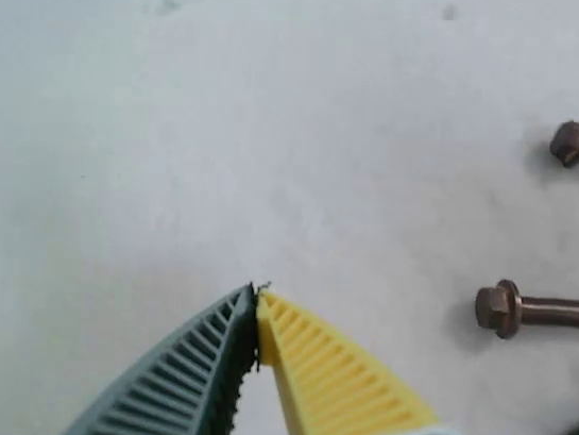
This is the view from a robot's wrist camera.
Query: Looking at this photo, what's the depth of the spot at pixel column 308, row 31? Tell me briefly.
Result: Somewhere near 22.7 centimetres.
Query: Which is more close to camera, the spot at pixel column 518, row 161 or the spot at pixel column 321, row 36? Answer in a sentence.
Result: The spot at pixel column 518, row 161 is closer.
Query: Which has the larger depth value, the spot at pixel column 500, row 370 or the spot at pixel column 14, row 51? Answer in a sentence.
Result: The spot at pixel column 14, row 51, it's more distant.
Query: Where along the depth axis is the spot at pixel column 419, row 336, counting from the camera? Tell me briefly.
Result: Depth: 17.3 centimetres.
